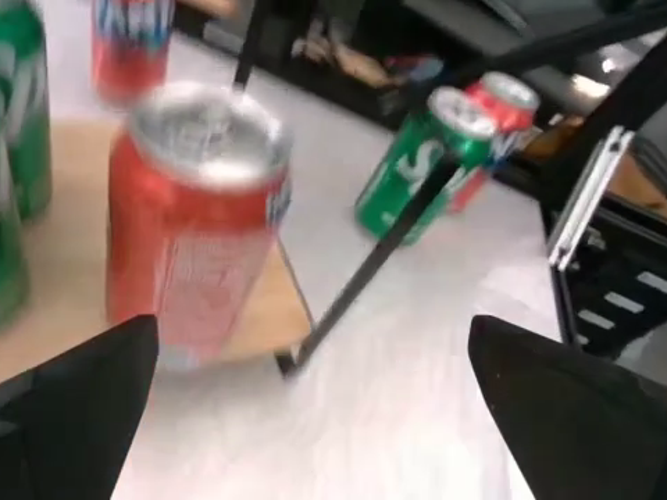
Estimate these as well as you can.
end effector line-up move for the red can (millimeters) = left 33, then up 20
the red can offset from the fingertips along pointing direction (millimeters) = 37
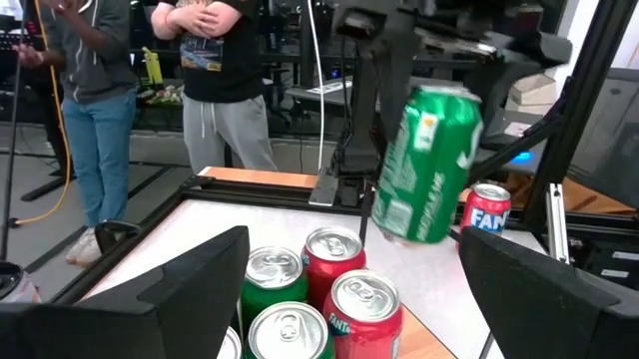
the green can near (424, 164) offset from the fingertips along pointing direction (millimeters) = 129
